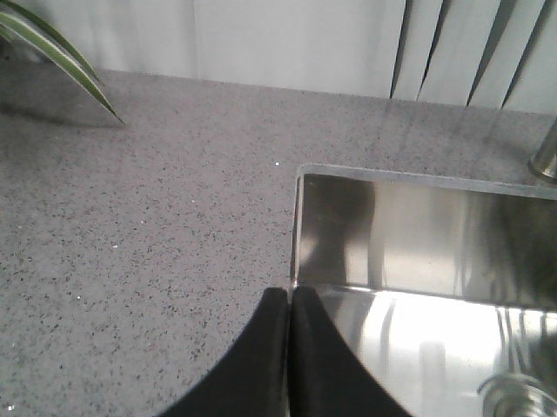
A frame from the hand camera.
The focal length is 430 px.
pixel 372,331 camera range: 54.0 centimeters
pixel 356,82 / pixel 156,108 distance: 27.5 centimeters
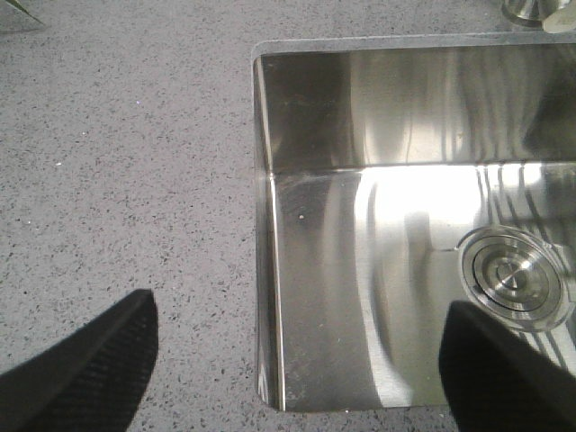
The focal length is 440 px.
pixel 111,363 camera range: 8.8 centimeters
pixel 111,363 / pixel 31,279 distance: 24.9 centimeters
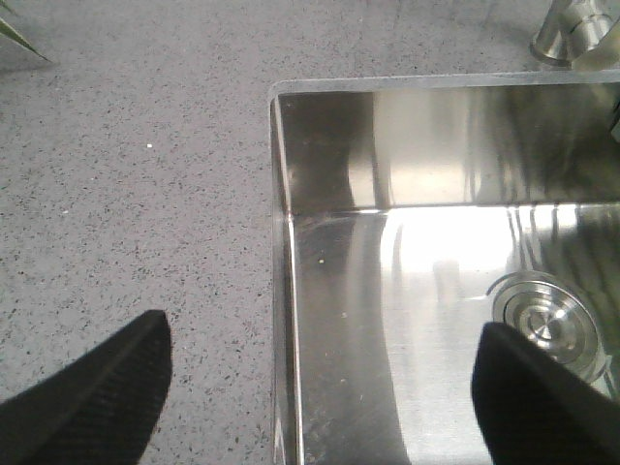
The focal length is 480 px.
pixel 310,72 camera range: 46.7 centimeters
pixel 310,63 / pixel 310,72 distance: 1.4 centimeters
